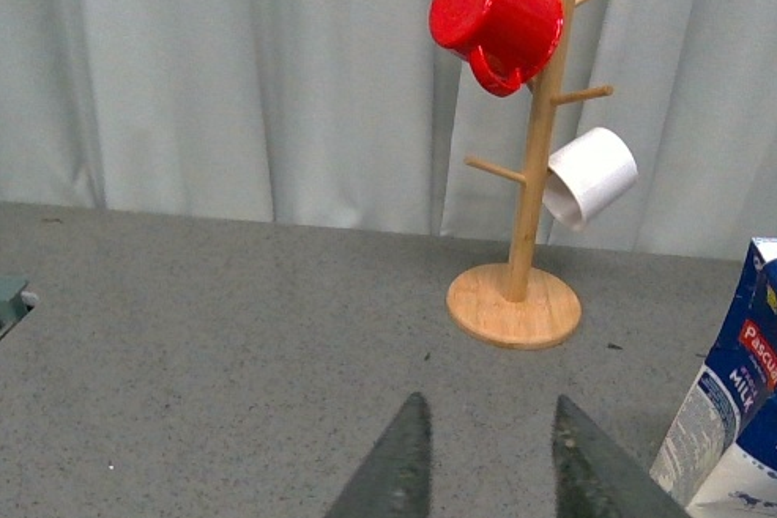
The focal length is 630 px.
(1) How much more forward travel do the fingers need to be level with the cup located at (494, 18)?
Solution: 37.2 centimetres
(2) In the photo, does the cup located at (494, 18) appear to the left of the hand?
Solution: no
